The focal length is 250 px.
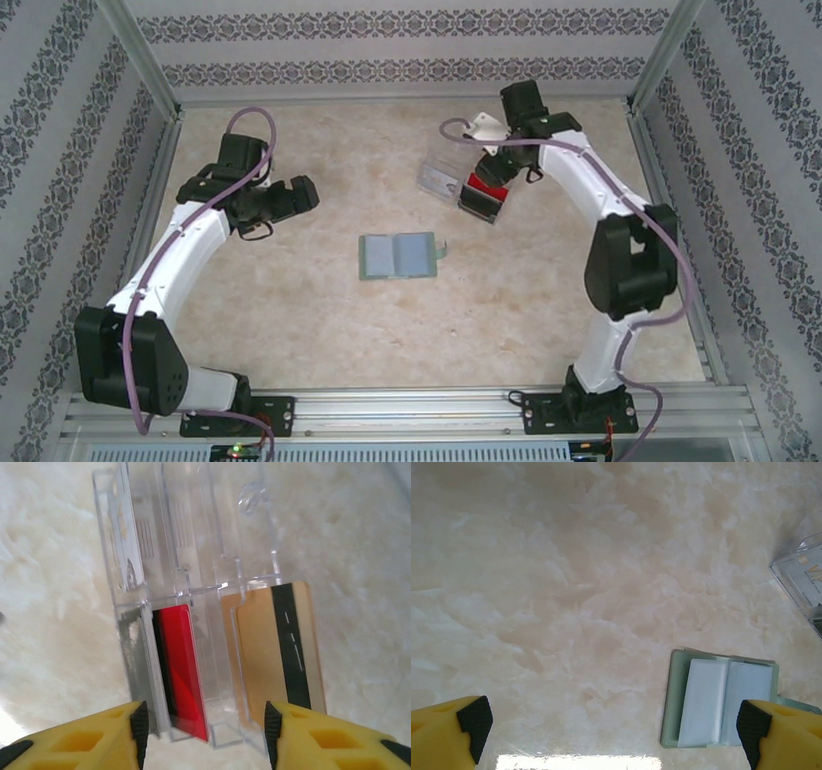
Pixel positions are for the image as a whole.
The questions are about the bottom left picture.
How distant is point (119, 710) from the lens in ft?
0.269

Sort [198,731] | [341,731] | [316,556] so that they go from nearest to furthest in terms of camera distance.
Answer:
[341,731] → [198,731] → [316,556]

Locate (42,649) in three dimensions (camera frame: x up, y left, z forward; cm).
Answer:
(-2.4, 13.1, 20.0)

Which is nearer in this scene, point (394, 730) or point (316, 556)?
point (316, 556)

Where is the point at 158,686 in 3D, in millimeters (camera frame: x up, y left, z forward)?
(-43, 30, 161)

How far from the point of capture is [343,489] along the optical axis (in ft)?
0.863

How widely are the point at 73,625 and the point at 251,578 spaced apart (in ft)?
0.526

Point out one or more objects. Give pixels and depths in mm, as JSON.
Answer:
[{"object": "red card", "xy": [183, 667], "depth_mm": 158}, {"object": "tan card", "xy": [269, 655], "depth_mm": 140}]

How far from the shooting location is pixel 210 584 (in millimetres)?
231

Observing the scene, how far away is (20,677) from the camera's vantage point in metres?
0.197

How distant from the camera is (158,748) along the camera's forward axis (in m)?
0.220

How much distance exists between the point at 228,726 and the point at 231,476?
235 mm

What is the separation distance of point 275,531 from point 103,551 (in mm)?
160

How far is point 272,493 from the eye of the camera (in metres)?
0.245

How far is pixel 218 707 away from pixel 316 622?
0.129 meters

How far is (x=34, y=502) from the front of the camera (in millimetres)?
199

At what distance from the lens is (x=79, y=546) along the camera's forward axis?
0.207m

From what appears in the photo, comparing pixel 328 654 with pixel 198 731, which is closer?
pixel 198 731
